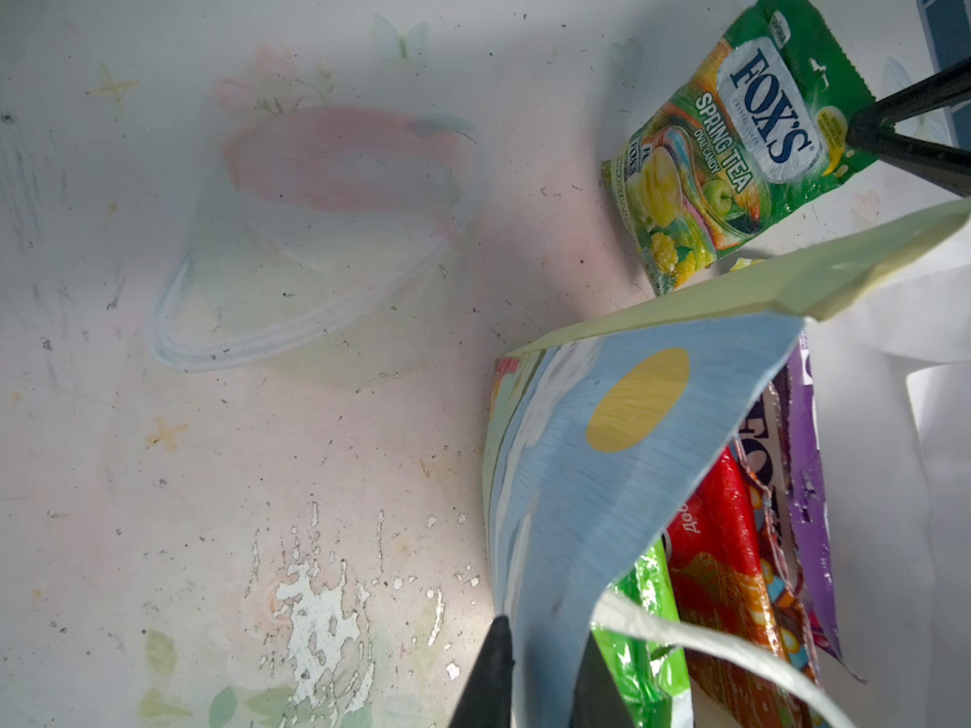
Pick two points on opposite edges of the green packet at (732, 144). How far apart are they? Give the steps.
True size ≈ 10.3 cm
Opposite edges: (690, 77), (780, 220)
Size in the image = √((780 − 690)² + (220 − 77)²) = 169 px
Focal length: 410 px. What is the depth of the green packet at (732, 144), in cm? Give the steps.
Distance = focal length × true size ÷ size in the image = 410 × 10.3 ÷ 169 = 25.0 cm
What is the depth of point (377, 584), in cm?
30.5
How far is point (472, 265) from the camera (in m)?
0.33
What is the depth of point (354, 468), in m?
0.30
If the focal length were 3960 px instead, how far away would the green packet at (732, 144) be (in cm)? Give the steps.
Distance = focal length × true size ÷ size in the image = 3960 × 10.3 ÷ 169 = 241.3 cm
